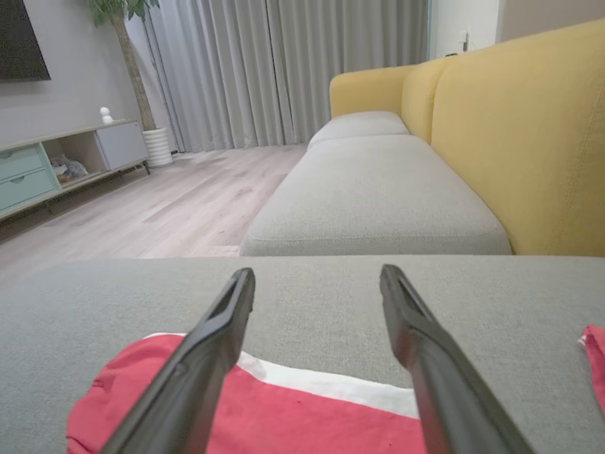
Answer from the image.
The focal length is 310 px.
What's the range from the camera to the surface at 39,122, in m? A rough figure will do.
Seen from the camera, the surface at 39,122 lies at a depth of 2.37 m.
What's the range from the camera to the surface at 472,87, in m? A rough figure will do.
Seen from the camera, the surface at 472,87 lies at a depth of 0.91 m.
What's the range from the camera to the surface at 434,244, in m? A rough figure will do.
Seen from the camera, the surface at 434,244 lies at a depth of 0.58 m.
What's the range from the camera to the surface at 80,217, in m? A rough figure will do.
Seen from the camera, the surface at 80,217 lies at a depth of 2.11 m.
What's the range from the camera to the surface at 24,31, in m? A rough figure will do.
Seen from the camera, the surface at 24,31 lies at a depth of 2.22 m.
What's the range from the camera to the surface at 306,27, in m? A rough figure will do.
Seen from the camera, the surface at 306,27 lies at a depth of 3.34 m.
